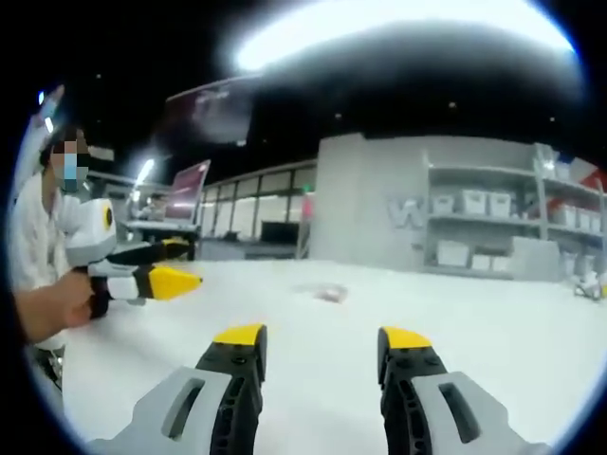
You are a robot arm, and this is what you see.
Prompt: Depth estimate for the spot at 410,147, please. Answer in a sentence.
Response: The camera sees the spot at 410,147 at a depth of 255.7 centimetres.

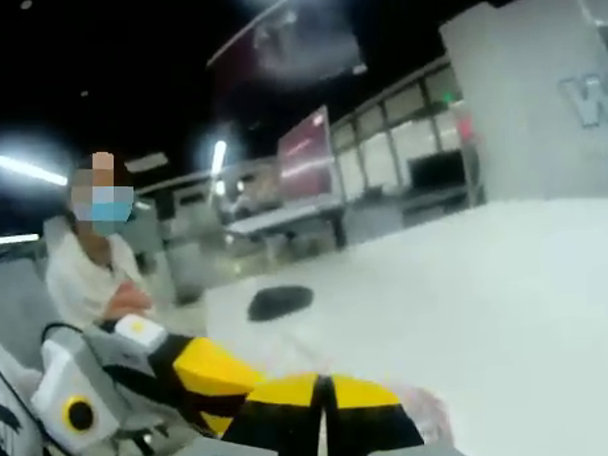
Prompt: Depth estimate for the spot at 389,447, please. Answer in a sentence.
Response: The camera sees the spot at 389,447 at a depth of 5.3 centimetres.

